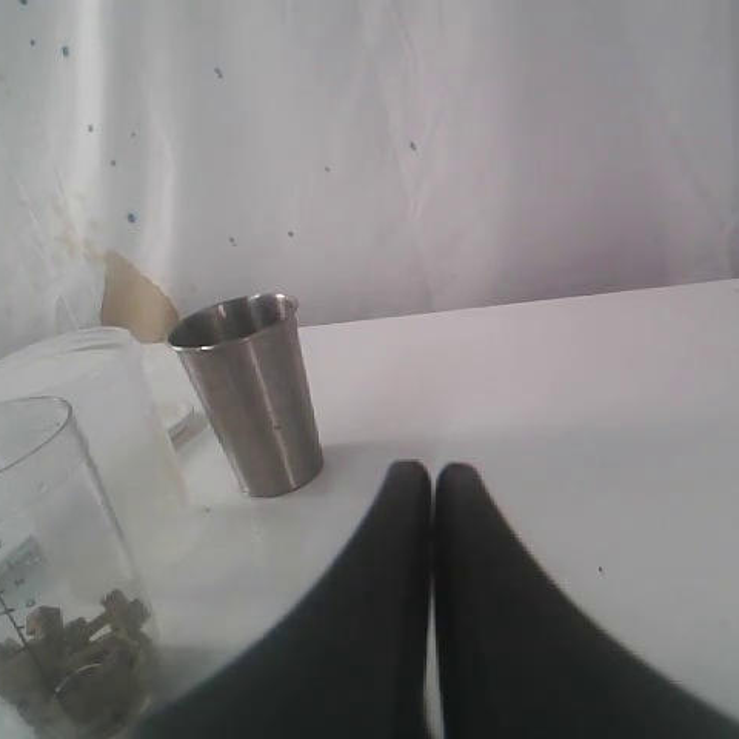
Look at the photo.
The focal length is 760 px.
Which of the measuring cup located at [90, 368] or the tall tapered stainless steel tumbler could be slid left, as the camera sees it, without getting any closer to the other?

The measuring cup

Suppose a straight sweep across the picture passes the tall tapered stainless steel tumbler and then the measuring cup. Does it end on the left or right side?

Left

